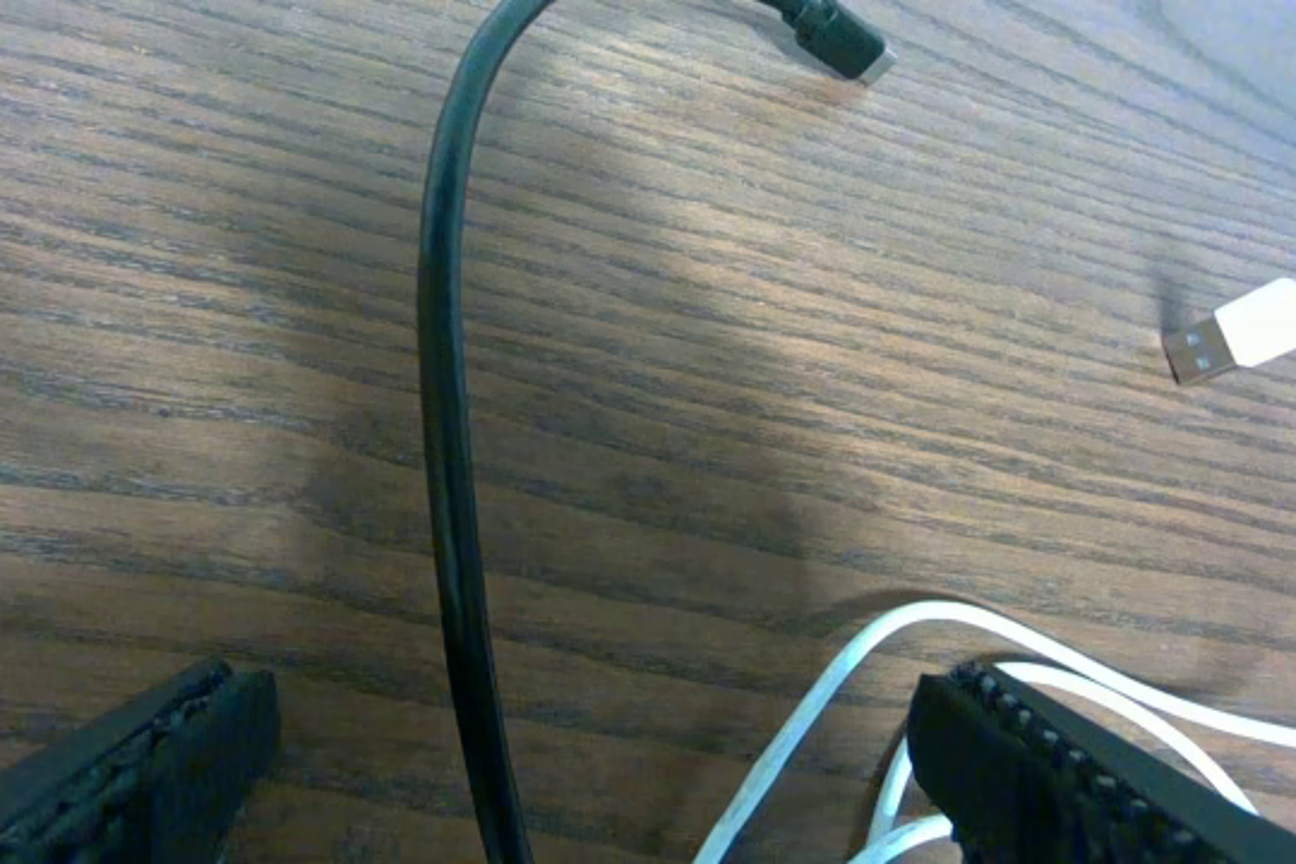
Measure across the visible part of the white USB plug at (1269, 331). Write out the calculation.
True size ≈ 1.5 cm
Opposite edges: (1253, 292), (1279, 354)
Size in pixels = √((1279 - 1253)² + (354 - 292)²) = 67 px
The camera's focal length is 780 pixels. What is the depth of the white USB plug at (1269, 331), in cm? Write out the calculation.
Distance = focal length · true size / size in pixels = 780 · 1.5 / 67 = 17.5 cm
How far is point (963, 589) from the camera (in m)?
0.144
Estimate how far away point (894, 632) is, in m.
0.137
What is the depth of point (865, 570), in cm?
13.9
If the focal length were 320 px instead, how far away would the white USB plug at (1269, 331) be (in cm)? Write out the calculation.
Distance = focal length · true size / size in pixels = 320 · 1.5 / 67 = 7.2 cm
